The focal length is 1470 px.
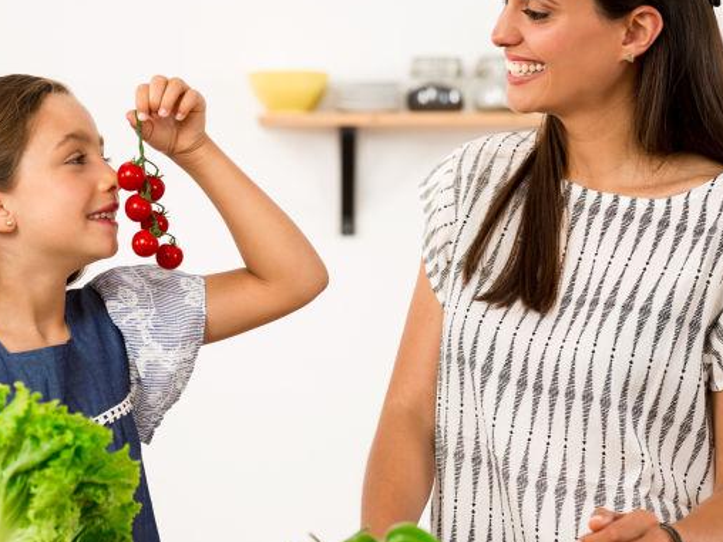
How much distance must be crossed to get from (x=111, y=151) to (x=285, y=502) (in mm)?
1104

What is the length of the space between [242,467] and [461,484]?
85.1 inches

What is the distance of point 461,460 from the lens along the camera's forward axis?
6.77 ft

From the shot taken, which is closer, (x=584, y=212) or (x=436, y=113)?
(x=584, y=212)

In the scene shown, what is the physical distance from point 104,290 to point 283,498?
2163 millimetres

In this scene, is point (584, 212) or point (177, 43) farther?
point (177, 43)

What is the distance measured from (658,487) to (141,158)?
0.81 meters

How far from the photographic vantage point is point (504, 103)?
13.1ft

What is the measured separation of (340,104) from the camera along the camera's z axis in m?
4.02

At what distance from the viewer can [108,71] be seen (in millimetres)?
4112

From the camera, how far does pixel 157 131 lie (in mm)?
2083

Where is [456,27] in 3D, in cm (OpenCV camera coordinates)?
(26, -68, 411)

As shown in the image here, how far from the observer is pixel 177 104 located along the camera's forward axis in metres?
2.07

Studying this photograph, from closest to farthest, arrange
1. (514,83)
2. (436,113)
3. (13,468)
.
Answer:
(13,468) → (514,83) → (436,113)

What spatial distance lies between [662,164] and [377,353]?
2.18 m

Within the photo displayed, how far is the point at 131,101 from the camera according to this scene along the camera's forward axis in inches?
162

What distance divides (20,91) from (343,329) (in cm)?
220

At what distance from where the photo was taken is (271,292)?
2144mm

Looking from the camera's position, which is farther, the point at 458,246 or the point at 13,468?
the point at 458,246

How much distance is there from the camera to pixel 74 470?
1544 mm

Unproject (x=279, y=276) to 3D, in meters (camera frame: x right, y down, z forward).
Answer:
(-0.12, 0.01, 2.14)

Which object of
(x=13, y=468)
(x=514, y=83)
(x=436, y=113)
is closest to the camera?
(x=13, y=468)

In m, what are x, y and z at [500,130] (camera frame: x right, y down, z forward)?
(0.38, -0.39, 4.08)
